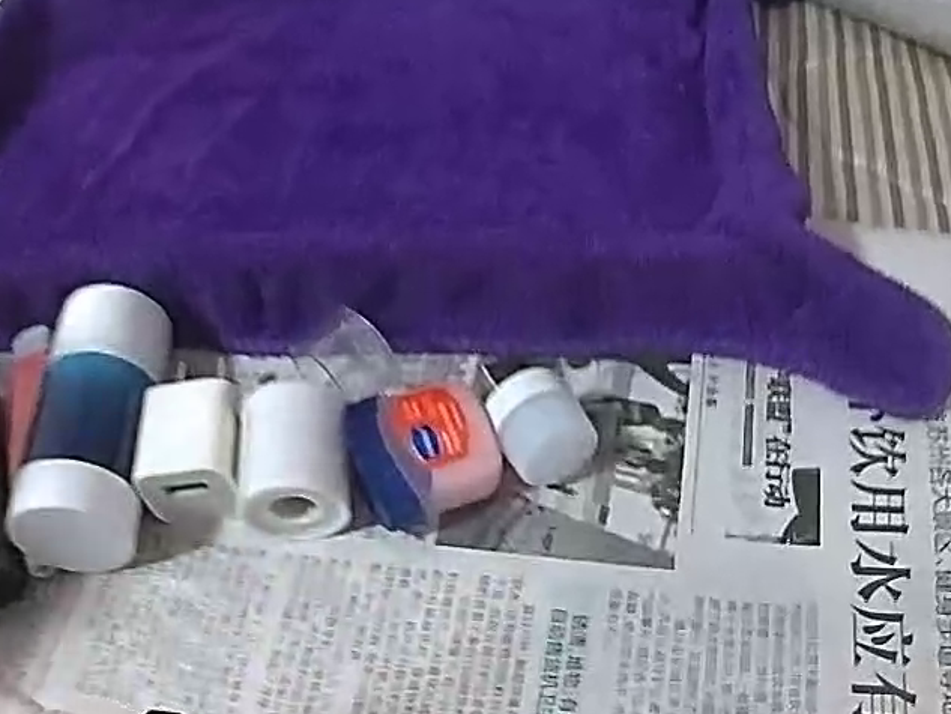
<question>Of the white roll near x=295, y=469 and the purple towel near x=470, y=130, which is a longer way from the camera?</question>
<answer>Between the white roll near x=295, y=469 and the purple towel near x=470, y=130, the one lying at greater depth is the purple towel.</answer>
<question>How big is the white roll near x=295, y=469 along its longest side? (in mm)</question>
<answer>Measured end to end, the white roll near x=295, y=469 is approximately 41 mm.</answer>
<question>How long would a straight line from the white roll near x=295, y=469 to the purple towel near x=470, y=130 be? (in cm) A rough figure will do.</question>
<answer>In the real scene, the white roll near x=295, y=469 and the purple towel near x=470, y=130 are separated by 15 cm, point to point.</answer>
